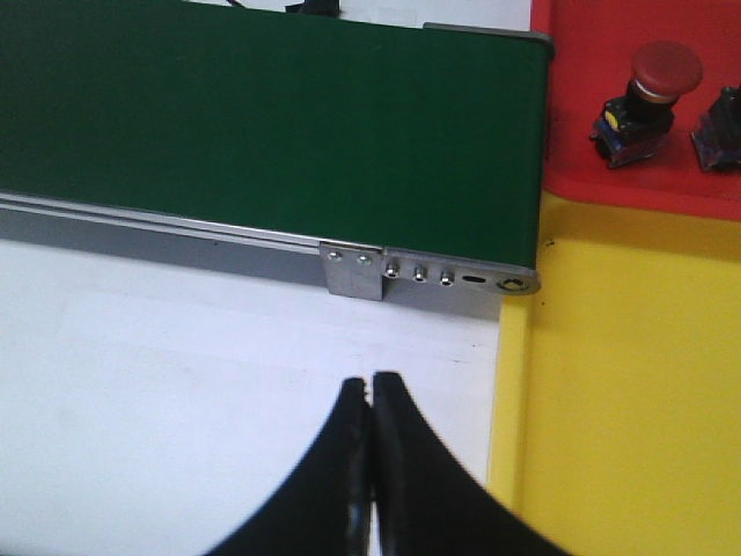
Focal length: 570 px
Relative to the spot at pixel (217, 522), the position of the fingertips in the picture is higher.
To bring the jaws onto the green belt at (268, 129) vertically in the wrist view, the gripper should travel 3.0 cm up.
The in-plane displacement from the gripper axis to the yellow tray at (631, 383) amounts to 14.4 cm to the right and 10.4 cm down.
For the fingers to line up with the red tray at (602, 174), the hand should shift 14.9 cm to the right.
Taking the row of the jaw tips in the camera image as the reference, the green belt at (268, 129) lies above it.
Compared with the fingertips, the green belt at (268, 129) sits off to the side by 6.0 cm to the left.
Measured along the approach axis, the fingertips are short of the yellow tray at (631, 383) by 18.1 cm.
